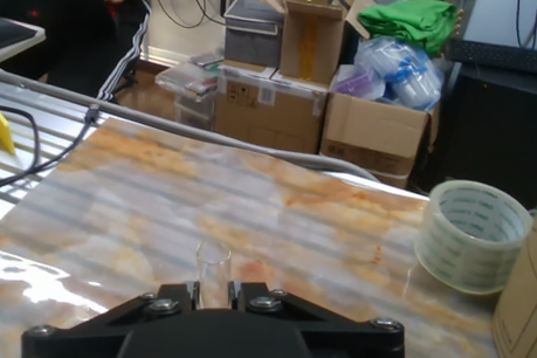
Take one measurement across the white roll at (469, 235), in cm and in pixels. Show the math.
Actual size ≈ 10.7 cm
Edge pixels: (448, 284), (491, 187)
Apparent size = √((491 − 448)² + (284 − 187)²) = 106 px
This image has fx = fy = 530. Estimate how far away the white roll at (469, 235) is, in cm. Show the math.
Distance from the camera = focal length × actual size / apparent size = 530 × 10.7 / 106 = 53.5 cm
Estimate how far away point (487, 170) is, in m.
1.686
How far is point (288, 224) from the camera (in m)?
0.560
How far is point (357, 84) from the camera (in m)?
1.609
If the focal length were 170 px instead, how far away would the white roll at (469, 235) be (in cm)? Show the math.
Distance from the camera = focal length × actual size / apparent size = 170 × 10.7 / 106 = 17.2 cm
